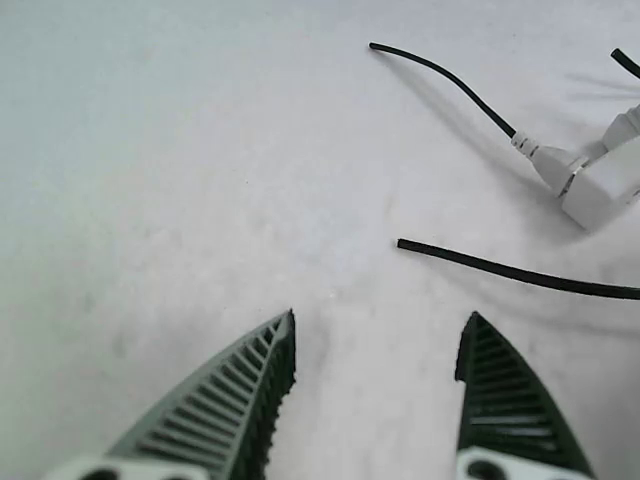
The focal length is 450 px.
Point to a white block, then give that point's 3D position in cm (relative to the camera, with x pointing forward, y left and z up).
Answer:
(600, 190), at (20.2, -12.5, 2.2)

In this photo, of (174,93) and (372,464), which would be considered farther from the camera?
(174,93)

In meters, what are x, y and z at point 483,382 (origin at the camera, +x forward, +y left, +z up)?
(0.101, -0.036, -0.032)

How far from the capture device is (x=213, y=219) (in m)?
0.23

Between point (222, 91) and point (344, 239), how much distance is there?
140mm

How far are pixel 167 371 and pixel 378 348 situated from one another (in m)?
0.09

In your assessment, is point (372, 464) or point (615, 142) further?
point (615, 142)

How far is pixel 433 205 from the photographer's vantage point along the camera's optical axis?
0.23m

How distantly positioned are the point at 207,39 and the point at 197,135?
0.334ft

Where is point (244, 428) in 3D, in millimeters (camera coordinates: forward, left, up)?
(85, 14, -35)

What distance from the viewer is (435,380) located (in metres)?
0.18

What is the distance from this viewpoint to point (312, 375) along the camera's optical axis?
0.18 meters

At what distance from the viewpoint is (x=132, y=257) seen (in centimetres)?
21.9

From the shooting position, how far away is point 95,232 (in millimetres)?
228

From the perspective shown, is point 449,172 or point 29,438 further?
point 449,172

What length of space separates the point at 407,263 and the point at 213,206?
0.342 ft

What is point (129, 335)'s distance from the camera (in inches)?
7.72

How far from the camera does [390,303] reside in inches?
7.99
